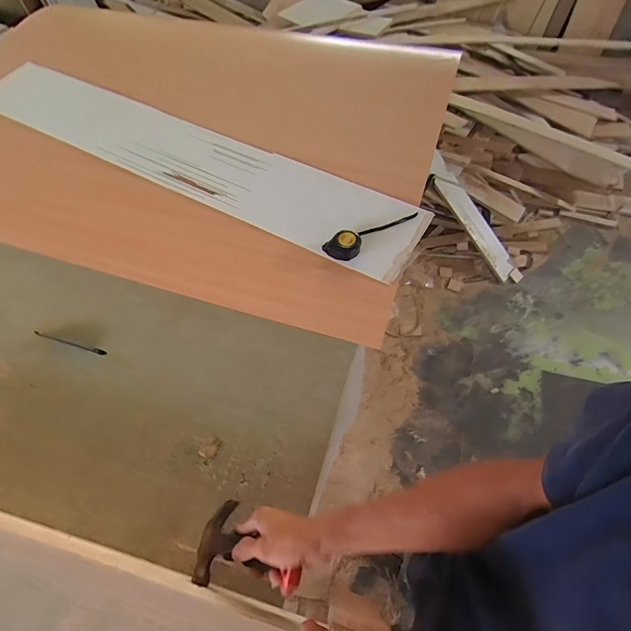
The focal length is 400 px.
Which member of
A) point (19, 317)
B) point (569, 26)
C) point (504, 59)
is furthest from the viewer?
point (504, 59)

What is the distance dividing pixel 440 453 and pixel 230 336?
95.4cm

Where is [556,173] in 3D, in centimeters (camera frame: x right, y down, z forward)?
(97.4, -57.4, 160.7)

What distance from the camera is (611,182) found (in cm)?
157.6

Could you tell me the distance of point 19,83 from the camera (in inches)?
43.16

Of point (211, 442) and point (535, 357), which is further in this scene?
point (535, 357)

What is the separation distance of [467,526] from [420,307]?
4.053 ft

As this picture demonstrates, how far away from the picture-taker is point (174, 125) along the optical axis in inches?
40.15

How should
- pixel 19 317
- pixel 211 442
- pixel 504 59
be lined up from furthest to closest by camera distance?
pixel 504 59 → pixel 19 317 → pixel 211 442

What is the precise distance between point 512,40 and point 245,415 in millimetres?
1925

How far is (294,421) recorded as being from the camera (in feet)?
2.162

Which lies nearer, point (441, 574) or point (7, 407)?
point (441, 574)

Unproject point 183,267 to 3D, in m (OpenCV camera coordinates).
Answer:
(-0.268, -0.097, 0.805)

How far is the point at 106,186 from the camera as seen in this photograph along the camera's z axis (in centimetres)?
93.0

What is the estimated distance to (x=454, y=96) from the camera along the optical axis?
1.418 metres

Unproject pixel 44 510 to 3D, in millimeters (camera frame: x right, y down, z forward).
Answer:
(-413, 296, 605)

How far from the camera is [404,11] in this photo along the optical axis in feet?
5.851

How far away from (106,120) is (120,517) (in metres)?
0.969

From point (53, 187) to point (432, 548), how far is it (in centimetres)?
105.8

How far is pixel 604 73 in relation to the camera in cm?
161.2

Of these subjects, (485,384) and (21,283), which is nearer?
(21,283)

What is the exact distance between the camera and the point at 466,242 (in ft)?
5.605

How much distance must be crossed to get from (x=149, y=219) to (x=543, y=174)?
1522 mm
